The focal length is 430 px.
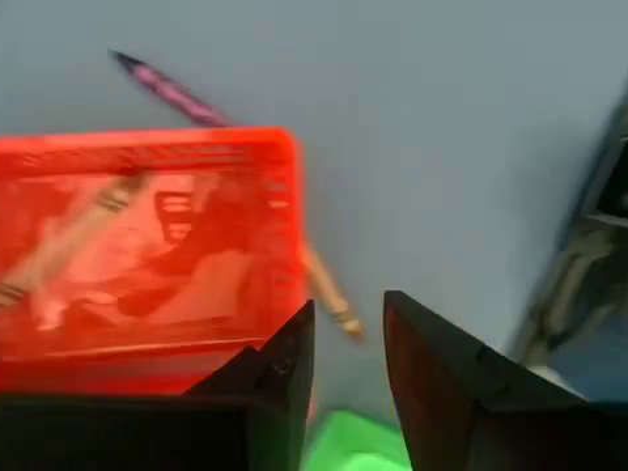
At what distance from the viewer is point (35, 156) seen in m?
0.147

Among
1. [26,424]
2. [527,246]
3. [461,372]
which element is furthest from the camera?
[527,246]

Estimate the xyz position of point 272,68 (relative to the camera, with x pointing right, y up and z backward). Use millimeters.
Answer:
(-19, 76, -192)

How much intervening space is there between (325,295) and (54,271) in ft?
0.416

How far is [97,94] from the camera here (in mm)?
181

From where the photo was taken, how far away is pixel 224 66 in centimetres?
18.8

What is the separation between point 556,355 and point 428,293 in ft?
0.274

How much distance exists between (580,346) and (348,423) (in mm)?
132

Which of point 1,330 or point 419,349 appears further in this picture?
point 1,330

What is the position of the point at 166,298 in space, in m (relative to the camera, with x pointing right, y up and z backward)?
(-0.070, -0.030, -0.199)

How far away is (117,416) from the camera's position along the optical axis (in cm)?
3.5

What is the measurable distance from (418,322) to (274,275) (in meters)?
0.115

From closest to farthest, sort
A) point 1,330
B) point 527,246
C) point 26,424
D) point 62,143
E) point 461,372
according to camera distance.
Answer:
1. point 26,424
2. point 461,372
3. point 62,143
4. point 1,330
5. point 527,246

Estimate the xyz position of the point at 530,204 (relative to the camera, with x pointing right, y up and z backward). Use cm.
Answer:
(11.4, 1.6, -22.7)

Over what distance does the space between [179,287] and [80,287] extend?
1.77 inches

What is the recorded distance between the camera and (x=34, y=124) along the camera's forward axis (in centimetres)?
17.9

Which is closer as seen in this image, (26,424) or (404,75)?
(26,424)

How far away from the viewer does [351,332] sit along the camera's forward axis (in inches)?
8.70

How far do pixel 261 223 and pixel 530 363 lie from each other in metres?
0.172

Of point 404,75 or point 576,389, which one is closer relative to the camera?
point 404,75

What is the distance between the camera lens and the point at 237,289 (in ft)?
0.669

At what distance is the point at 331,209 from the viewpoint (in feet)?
0.684

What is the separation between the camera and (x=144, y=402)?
0.114 ft
